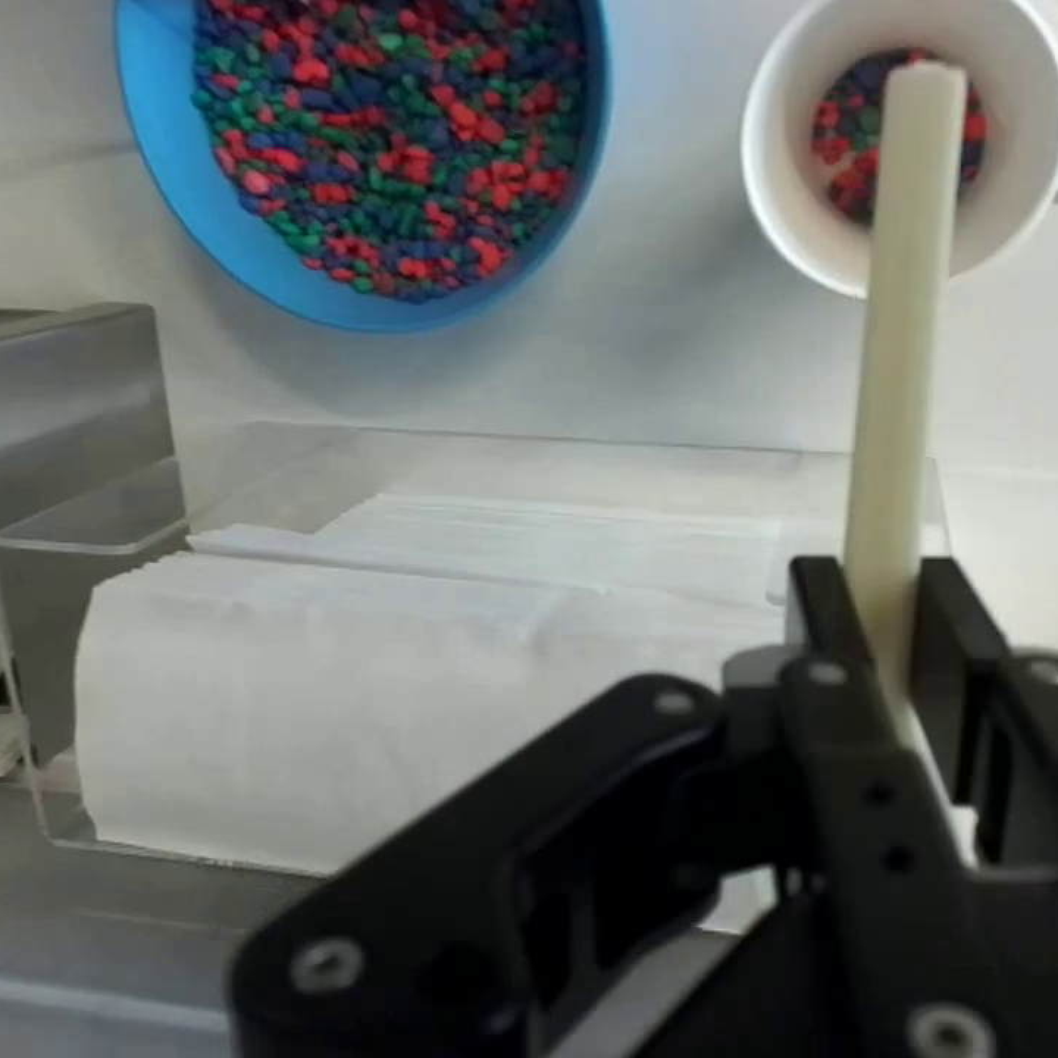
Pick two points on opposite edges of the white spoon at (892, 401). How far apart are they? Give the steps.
Actual size: about 1.0 cm
Edge pixels: (857, 399), (930, 405)
Apparent size = sqrt((930 - 857)^2 + (405 - 399)^2) = 73 px
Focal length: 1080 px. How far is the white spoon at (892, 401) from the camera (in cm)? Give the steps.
Depth = focal length * actual size / apparent size = 1080 * 1.0 / 73 = 14.8 cm
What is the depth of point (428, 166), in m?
0.39
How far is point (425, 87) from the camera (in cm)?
38.6
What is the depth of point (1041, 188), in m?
0.30
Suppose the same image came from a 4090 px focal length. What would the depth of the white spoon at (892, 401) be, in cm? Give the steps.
Depth = focal length * actual size / apparent size = 4090 * 1.0 / 73 = 56.0 cm
